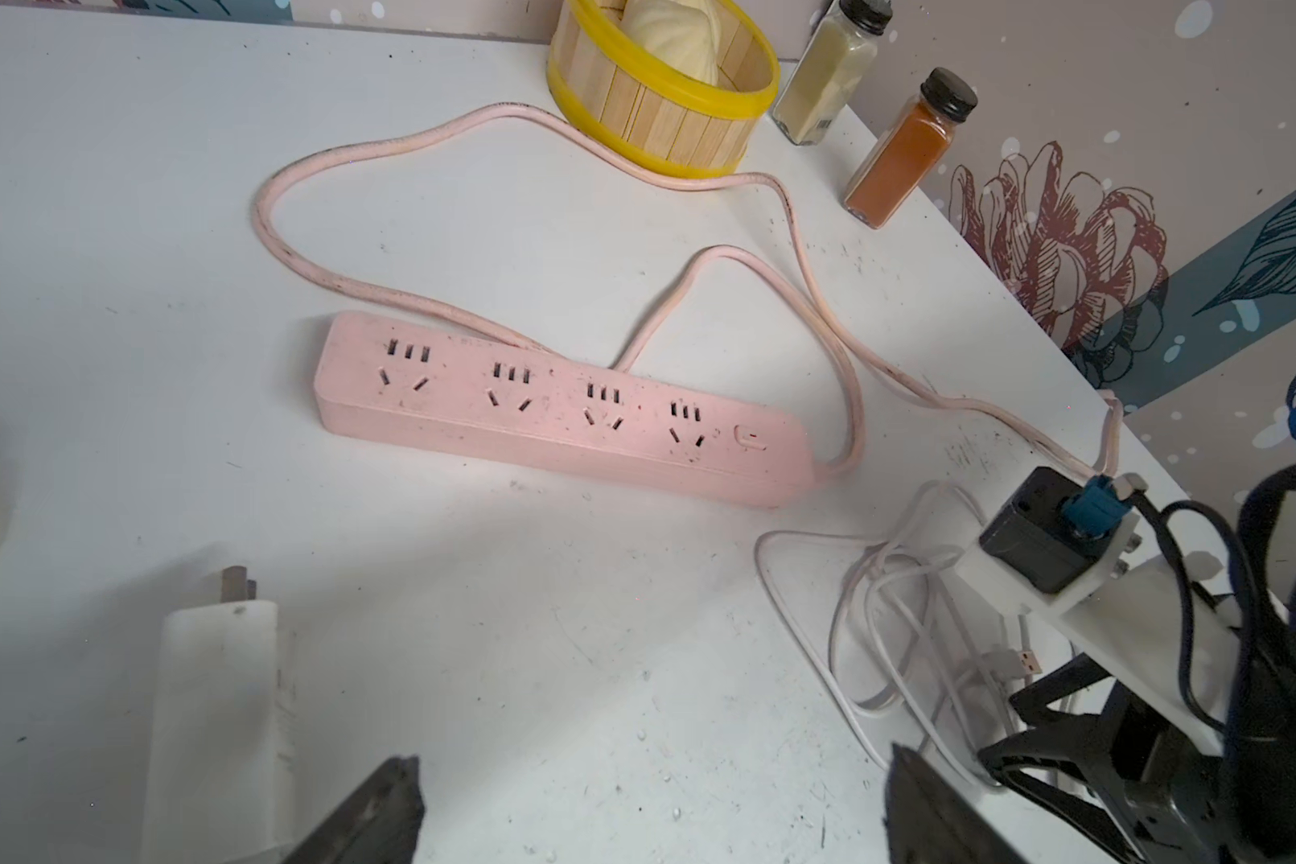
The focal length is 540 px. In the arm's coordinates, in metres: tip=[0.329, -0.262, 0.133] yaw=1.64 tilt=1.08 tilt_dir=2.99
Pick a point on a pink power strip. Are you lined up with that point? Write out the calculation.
Pink power strip: at (417, 387)
Where the gripper would land if lowered vertically: (512, 812)
Error right in the picture ≈ -0.062 m
Error up in the picture ≈ 0.138 m
Picture right, in the arm's axes = (cos(yaw), sin(yaw)) = (cos(1.64), sin(1.64)) = (-0.069, 0.998)
Picture up, in the arm's axes = (-sin(yaw), cos(yaw)) = (-0.998, -0.069)
Move = error right · picture right + error up · picture up = -0.062 · (-0.069, 0.998) + 0.138 · (-0.998, -0.069) = (-0.133, -0.071) m
Goal = tip + move = (0.329, -0.262) + (-0.133, -0.071) = (0.196, -0.333) m
Length of the move = √((-0.133)² + (-0.071)²) = 0.151 m
Lined up (within 0.02 m)? 0.151 ≥ 0.02, so no
